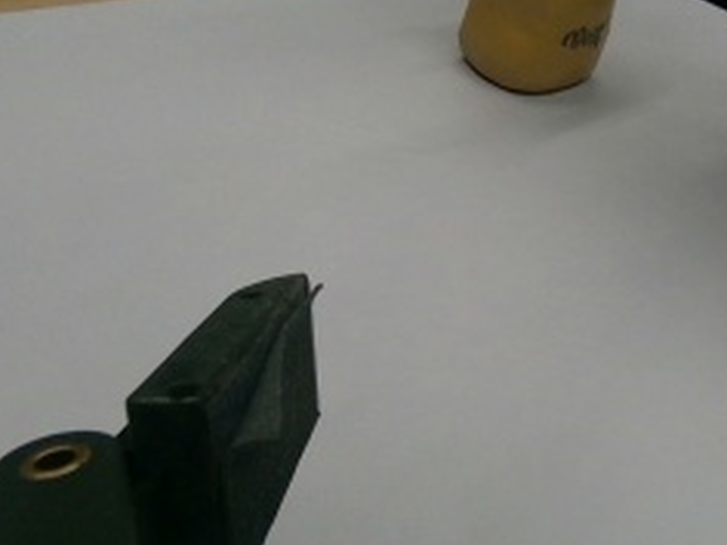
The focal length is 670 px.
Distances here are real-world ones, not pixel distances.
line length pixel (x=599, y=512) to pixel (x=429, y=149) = 7.5 inches
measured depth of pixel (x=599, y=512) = 7.2 inches
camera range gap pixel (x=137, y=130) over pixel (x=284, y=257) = 2.1 inches
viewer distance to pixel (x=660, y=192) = 12.1 inches
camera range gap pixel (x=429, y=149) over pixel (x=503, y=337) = 3.4 inches
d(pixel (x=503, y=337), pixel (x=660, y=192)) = 5.4 inches
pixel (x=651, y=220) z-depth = 11.4 inches
